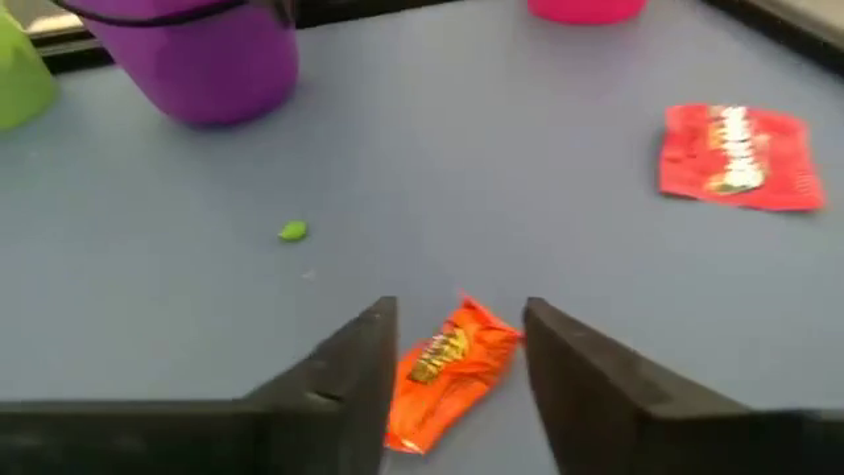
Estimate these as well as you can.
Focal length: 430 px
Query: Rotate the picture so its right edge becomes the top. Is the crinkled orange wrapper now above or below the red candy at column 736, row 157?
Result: Below.
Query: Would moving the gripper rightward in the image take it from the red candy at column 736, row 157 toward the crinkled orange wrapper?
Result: No.
